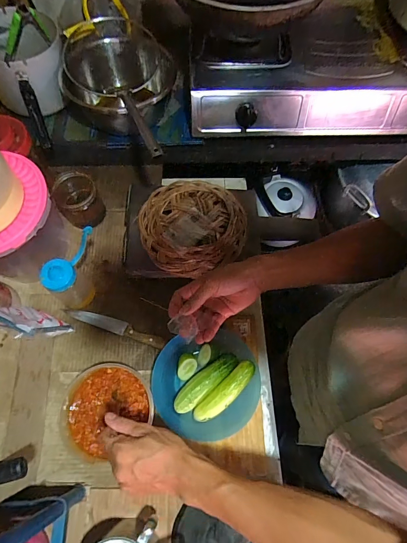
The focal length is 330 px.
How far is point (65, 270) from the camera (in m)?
0.618
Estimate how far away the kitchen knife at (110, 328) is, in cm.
67.0
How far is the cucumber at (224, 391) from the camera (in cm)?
59.9
